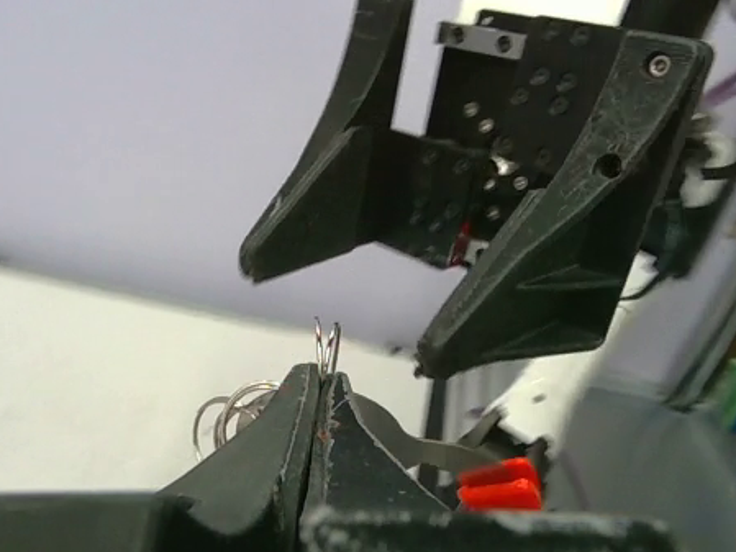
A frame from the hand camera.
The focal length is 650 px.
How far away from the viewer does the spot at <222, 207> sit (centimetres)? Answer in a sentence.
The spot at <222, 207> has a depth from the camera of 84.1 cm.
What's the distance to the spot at <440, 257> from the camera position (centimetres)? Answer in a sentence.
Measured from the camera, the spot at <440, 257> is 24.0 cm away.
How far from the camera would you say the spot at <110, 203> is (centimetres)? Answer in a sentence.
The spot at <110, 203> sits 86.7 cm from the camera.
What is the distance between the camera and the spot at <200, 269> (centimetres)? Answer in a sentence.
The z-distance from the camera to the spot at <200, 269> is 90.2 cm.
What is the distance between the camera and the spot at <528, 282> (centimetres)? Answer in a sentence.
Relative to the camera, the spot at <528, 282> sits at a depth of 19.2 cm.
By how much does the camera's distance to the spot at <400, 271> exceed its distance to the spot at <161, 452> (centimetres)? Answer in a sentence.
The front-to-back separation from the spot at <161, 452> back to the spot at <400, 271> is 17.5 cm.
